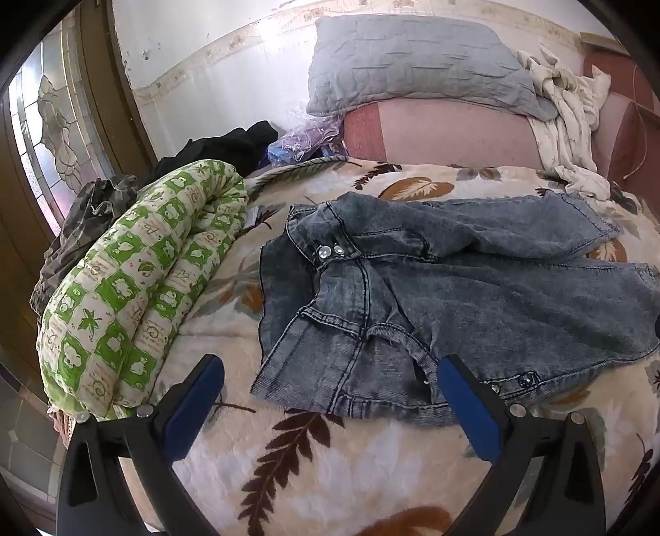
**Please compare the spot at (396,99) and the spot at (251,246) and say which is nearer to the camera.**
the spot at (251,246)

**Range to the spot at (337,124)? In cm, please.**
about 56.3cm

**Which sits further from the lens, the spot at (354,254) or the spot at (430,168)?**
the spot at (430,168)

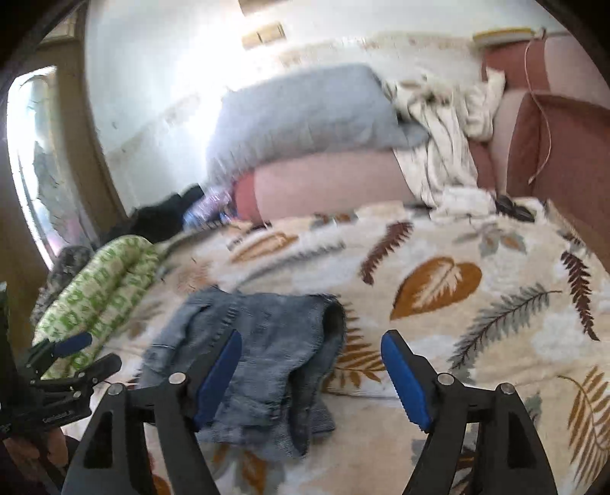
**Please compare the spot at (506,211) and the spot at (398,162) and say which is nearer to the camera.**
the spot at (506,211)

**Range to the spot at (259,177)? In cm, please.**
about 64.4cm

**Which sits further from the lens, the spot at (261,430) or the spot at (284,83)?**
the spot at (284,83)

